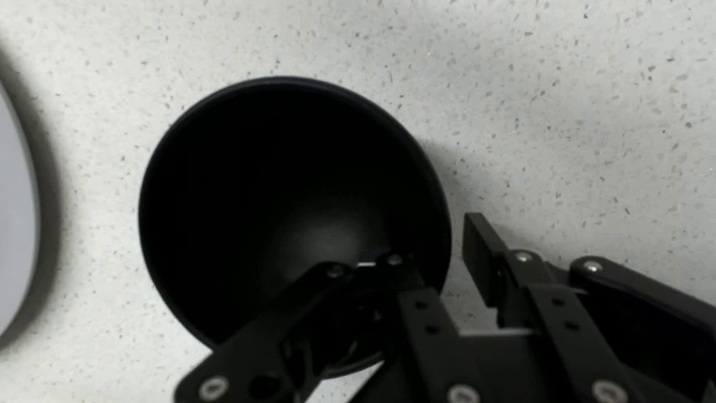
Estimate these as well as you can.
Q: What's the distance to point 308,23 from the camera position? [mm]
A: 194
Q: Estimate the camera's range to point 164,37. [mm]
A: 203
Q: So how far is point 119,365 from point 684,242? [mm]
A: 327
